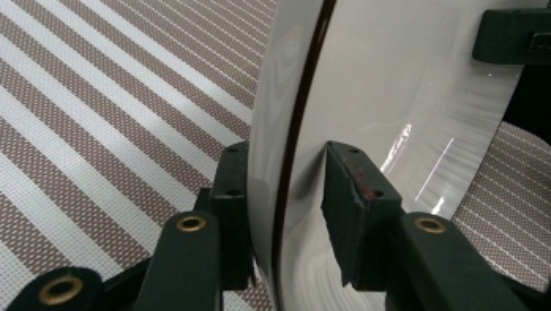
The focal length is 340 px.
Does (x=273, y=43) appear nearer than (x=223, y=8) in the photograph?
Yes

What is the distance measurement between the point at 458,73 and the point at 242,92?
0.12m

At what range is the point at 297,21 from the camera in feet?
0.20

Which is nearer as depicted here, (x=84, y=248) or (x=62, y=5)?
(x=84, y=248)

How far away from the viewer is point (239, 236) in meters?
0.08

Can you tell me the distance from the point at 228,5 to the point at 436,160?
19.5 cm

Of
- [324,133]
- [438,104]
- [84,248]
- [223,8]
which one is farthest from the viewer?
[223,8]

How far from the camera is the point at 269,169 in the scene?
70 mm

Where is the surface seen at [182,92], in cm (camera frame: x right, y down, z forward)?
(-5.6, -3.8, 20.2)

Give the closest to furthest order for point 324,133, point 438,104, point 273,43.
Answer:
point 273,43 → point 324,133 → point 438,104

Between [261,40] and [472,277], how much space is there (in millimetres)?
231

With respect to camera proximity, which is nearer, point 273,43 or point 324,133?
point 273,43

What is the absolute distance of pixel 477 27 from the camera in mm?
168

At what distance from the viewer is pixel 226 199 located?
0.249ft

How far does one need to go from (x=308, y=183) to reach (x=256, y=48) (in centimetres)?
16.8

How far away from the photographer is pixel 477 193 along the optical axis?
219mm

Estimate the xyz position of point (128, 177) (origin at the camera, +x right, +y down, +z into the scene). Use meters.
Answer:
(-0.070, 0.010, 0.159)

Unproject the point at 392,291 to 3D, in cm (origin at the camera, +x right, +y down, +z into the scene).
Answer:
(2.5, 2.9, 7.5)

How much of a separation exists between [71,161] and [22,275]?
0.05 m

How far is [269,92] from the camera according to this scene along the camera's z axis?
67mm

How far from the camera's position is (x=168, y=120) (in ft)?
0.61

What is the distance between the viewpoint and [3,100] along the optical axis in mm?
165

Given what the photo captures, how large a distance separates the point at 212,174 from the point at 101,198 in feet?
0.17
